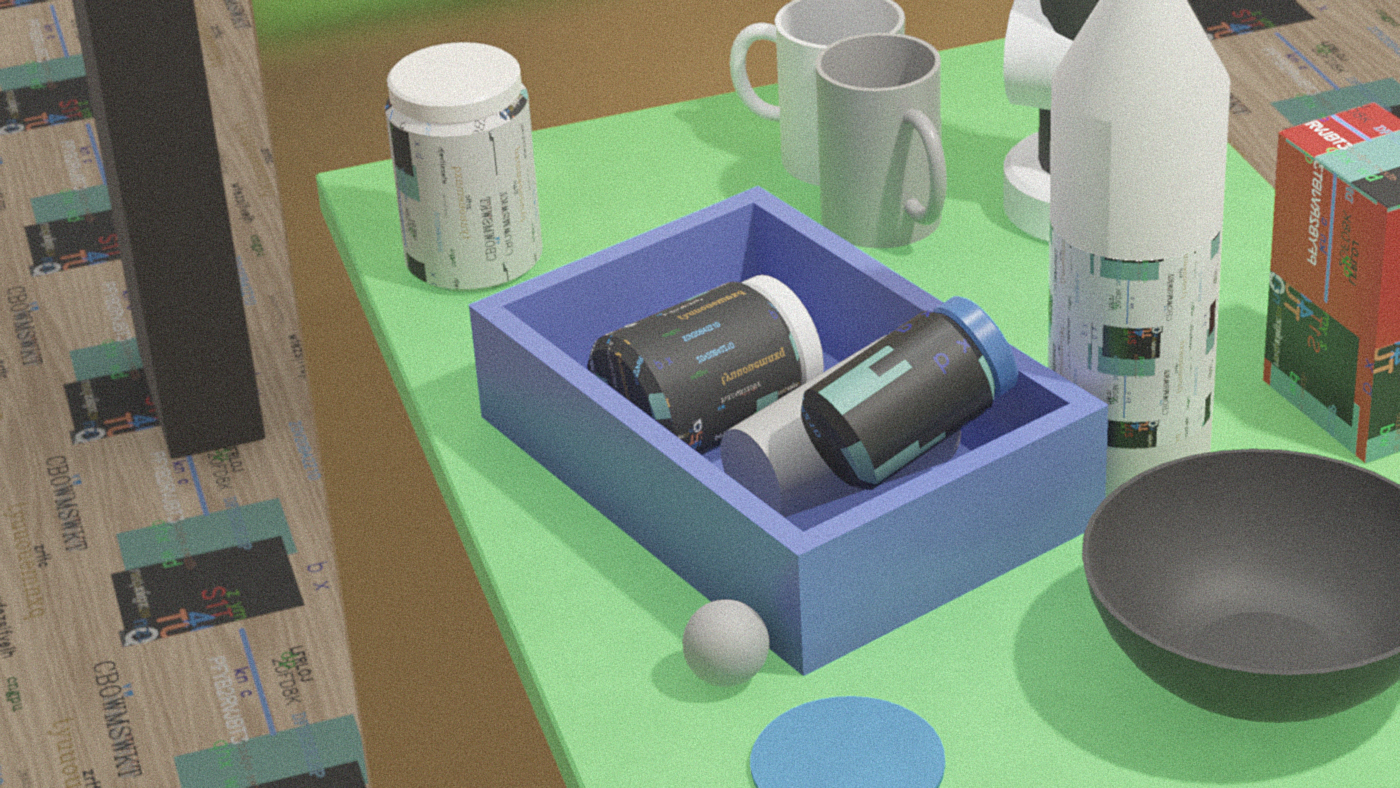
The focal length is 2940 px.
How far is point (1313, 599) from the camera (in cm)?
147.1
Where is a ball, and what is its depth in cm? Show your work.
Pixel: (725, 643)
Endpoints: (682, 643), (768, 643)
Size in the image = 768 - 682 = 86 px
True size: about 4.2 cm
Depth = focal length * true size / size in the image = 2940 * 4.2 / 86 = 143.6 cm
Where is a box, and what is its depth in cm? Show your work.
Pixel: (1338, 278)
Endpoints: (1331, 116), (1331, 435)
Size in the image = 435 - 116 = 319 px
True size: about 17.4 cm
Depth = focal length * true size / size in the image = 2940 * 17.4 / 319 = 160.4 cm
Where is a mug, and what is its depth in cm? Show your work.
Pixel: (880, 139)
Endpoints: (877, 33), (885, 247)
Size in the image = sqrt((885 - 877)^2 + (247 - 33)^2) = 214 px
True size: about 13.1 cm
Depth = focal length * true size / size in the image = 2940 * 13.1 / 214 = 180.0 cm
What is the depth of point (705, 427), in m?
1.569
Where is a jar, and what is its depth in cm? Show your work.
Pixel: (463, 167)
Endpoints: (394, 176), (533, 158)
Size in the image = sqrt((533 - 394)^2 + (176 - 158)^2) = 140 px
True size: about 8.3 cm
Depth = focal length * true size / size in the image = 2940 * 8.3 / 140 = 174.3 cm
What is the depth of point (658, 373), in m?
1.552
